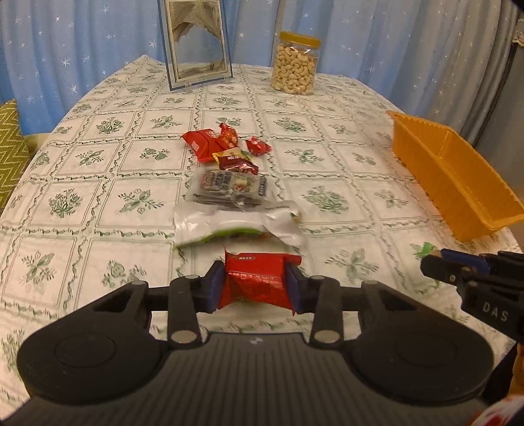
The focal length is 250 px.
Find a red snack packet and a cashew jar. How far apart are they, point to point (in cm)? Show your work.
Red snack packet: pixel (254, 288), depth ≈ 13.3 cm
Cashew jar: pixel (295, 66), depth ≈ 46.3 cm
Difference across the image ≈ 36.1 cm
Depth difference = 46.3 - 13.3 = 33.0 cm
Total distance = √(difference across the image² + depth difference²) = √(36.1² + 33.0²) = 48.9 cm
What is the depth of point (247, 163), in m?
0.28
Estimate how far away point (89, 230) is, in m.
0.20
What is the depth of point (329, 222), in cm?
24.7
